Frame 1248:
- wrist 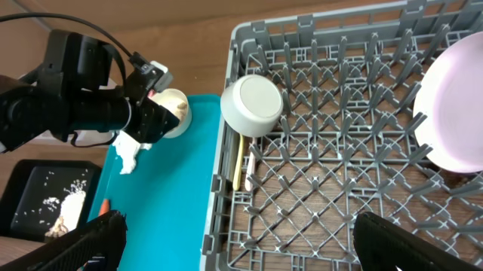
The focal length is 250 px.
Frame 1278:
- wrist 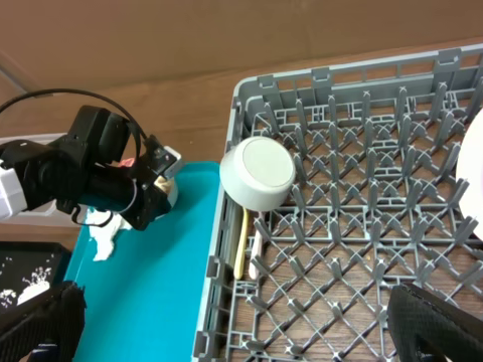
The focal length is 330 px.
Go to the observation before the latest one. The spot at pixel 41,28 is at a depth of 852 mm.
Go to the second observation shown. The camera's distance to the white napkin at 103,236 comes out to 620 mm.
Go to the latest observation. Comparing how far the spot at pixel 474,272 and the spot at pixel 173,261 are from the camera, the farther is the spot at pixel 173,261.
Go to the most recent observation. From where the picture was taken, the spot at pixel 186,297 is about 527 mm away.
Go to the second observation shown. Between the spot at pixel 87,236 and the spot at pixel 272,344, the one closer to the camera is the spot at pixel 272,344.
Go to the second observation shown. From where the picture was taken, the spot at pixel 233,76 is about 735 mm away.
